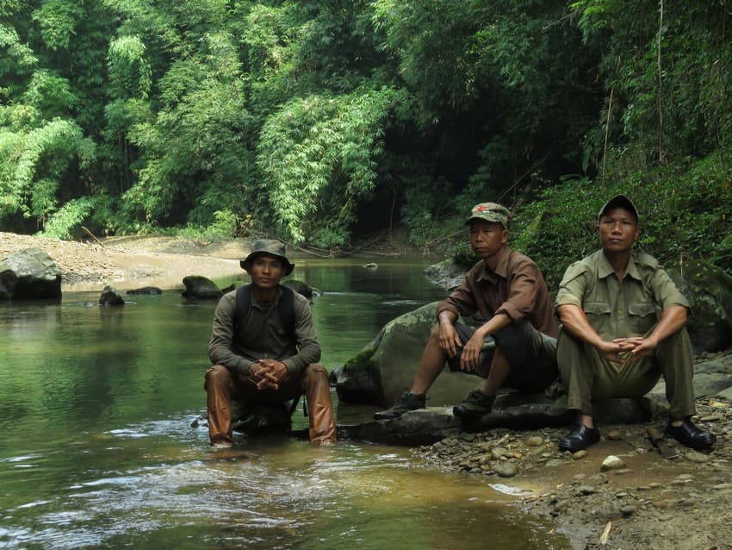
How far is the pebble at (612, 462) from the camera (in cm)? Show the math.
Edges: (600, 466), (624, 462)
Real size ≈ 11.8 cm
Apparent size = sqrt((624 - 600)^2 + (466 - 462)^2) = 24 px
Focal length ≈ 850 px
Depth = focal length * real size / apparent size = 850 * 11.8 / 24 = 417.9 cm
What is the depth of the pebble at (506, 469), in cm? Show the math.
Edges: (492, 469), (518, 467)
Real size ≈ 13.7 cm
Apparent size = sqrt((518 - 492)^2 + (469 - 467)^2) = 26 px
Depth = focal length * real size / apparent size = 850 * 13.7 / 26 = 447.9 cm
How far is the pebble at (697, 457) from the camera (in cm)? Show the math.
Edges: (684, 454), (710, 460)
Real size ≈ 13.0 cm
Apparent size = sqrt((710 - 684)^2 + (460 - 454)^2) = 27 px
Depth = focal length * real size / apparent size = 850 * 13.0 / 27 = 409.3 cm
